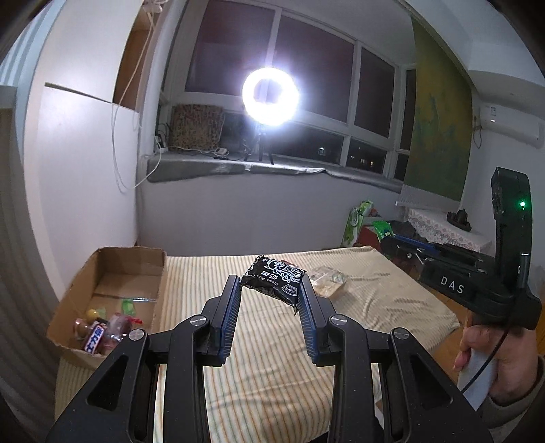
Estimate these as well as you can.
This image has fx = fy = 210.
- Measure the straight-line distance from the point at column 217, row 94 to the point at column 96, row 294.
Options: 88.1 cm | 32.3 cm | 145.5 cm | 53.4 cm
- 145.5 cm
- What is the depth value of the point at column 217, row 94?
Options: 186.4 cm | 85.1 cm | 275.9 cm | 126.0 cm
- 126.0 cm
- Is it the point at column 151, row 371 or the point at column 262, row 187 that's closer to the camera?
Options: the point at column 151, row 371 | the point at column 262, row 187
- the point at column 151, row 371
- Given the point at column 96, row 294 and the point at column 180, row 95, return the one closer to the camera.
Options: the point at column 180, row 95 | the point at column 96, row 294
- the point at column 96, row 294
